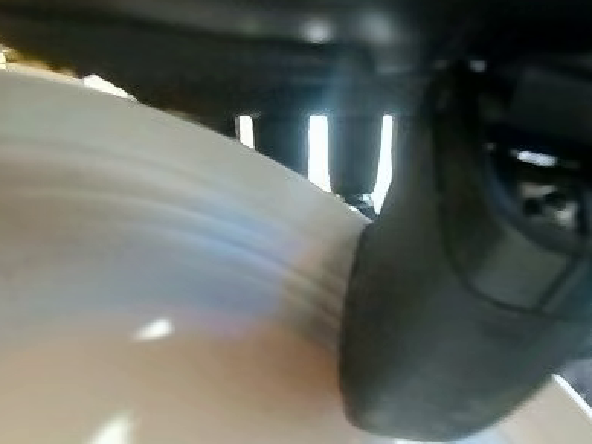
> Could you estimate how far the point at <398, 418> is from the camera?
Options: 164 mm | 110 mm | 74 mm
74 mm
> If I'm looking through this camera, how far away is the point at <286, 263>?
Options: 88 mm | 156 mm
88 mm
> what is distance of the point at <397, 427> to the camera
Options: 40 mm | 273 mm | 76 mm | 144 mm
76 mm
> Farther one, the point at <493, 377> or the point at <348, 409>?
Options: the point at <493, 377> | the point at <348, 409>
the point at <348, 409>
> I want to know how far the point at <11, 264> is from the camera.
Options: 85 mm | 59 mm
85 mm
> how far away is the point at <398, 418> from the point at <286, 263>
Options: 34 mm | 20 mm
34 mm
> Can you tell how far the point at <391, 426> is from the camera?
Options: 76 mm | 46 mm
76 mm
